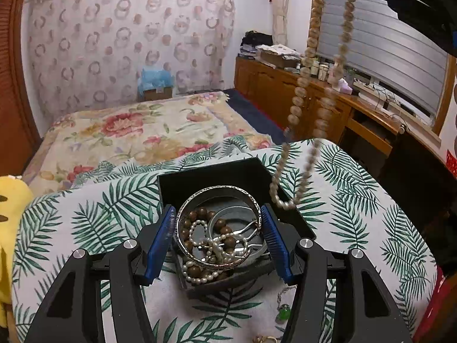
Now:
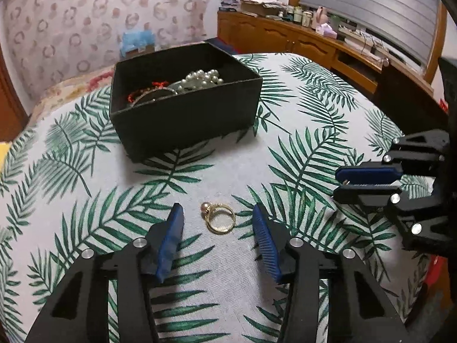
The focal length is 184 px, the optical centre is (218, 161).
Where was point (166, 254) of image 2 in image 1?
on the gripper
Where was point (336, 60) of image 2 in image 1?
[351, 119]
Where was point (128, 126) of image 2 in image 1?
[198, 291]
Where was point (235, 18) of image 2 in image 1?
[253, 67]
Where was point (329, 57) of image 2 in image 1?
[344, 116]
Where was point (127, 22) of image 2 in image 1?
[147, 59]
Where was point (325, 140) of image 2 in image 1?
hidden
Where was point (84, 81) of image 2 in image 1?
[100, 117]
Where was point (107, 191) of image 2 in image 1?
[166, 321]
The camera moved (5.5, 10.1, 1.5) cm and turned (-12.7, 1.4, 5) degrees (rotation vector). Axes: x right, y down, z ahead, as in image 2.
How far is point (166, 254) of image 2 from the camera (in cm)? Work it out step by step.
Match in image 1: it moves with the camera, so can't triangulate
Depth ≈ 7.6 cm
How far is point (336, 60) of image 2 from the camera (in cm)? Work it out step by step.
Match in image 1: (351, 119)
Lens distortion: too large to triangulate
Depth ≈ 91.1 cm
